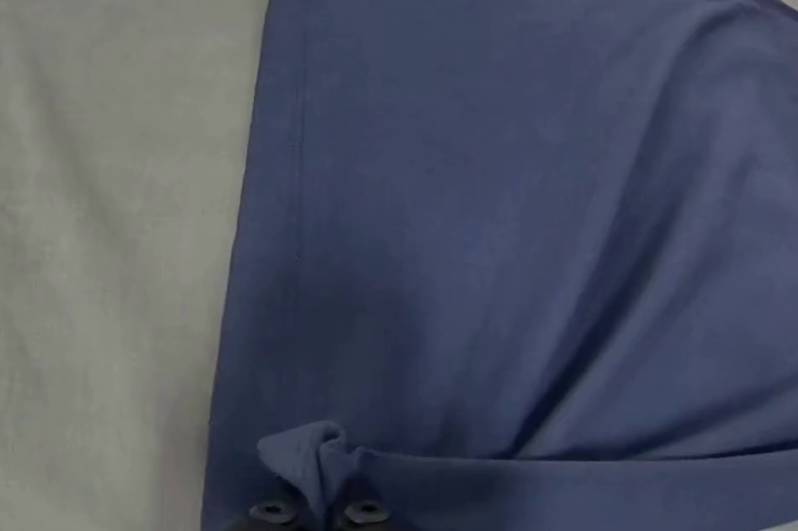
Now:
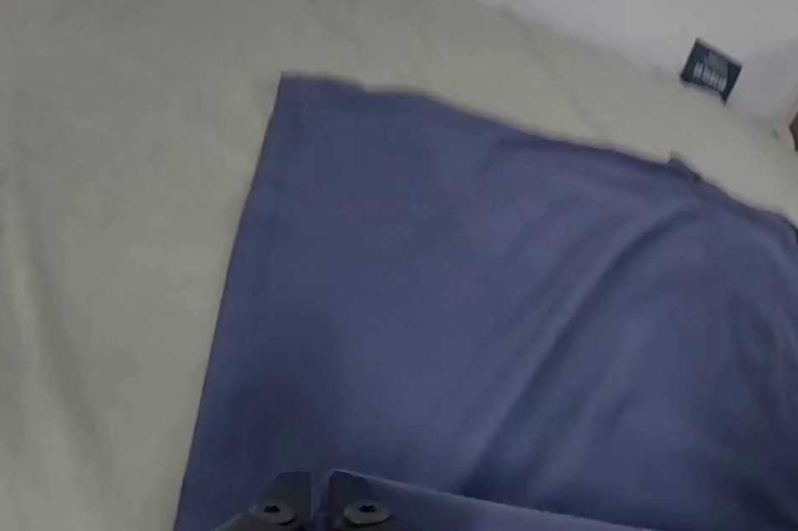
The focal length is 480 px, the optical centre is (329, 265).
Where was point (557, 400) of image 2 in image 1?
[671, 154]
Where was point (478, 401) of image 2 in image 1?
[587, 148]
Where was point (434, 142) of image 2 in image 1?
out of view
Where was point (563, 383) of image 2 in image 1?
[672, 138]
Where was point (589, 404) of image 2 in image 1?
[704, 161]
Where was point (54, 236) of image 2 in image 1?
[57, 52]
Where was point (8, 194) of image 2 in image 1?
[3, 35]
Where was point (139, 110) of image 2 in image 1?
out of view
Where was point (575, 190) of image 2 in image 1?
out of view
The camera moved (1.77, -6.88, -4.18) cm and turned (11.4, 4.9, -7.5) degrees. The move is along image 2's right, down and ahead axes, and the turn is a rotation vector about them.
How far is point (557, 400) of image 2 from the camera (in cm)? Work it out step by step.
Same point in image 1: (671, 154)
Lens distortion: too large to triangulate
Depth by eye ~ 24.2 cm
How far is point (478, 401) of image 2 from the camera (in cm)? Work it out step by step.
Same point in image 1: (587, 148)
Lens distortion: too large to triangulate
Depth by eye ~ 23.4 cm
